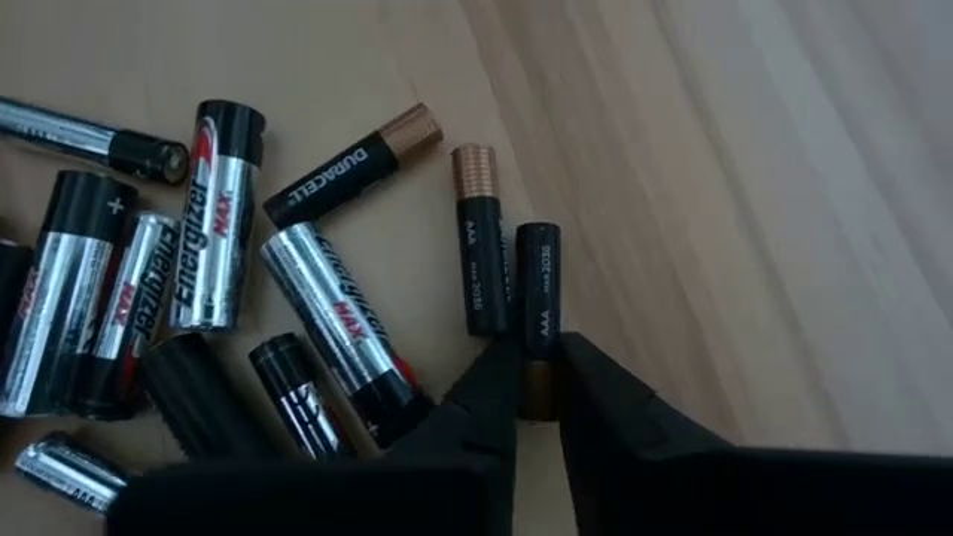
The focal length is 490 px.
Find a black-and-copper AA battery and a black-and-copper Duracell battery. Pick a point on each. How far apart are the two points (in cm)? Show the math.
Black-and-copper AA battery: pixel (484, 267), depth ≈ 10.5 cm
Black-and-copper Duracell battery: pixel (389, 149), depth ≈ 10.8 cm
Gap across the image ≈ 3.3 cm
Depth gap = 10.8 − 10.5 = 0.3 cm
Straight-line distance = √(gap across the image² + depth gap²) = √(3.3² + 0.3²) = 3.3 cm
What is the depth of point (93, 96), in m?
0.113
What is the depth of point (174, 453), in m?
0.102
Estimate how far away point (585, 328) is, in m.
0.114
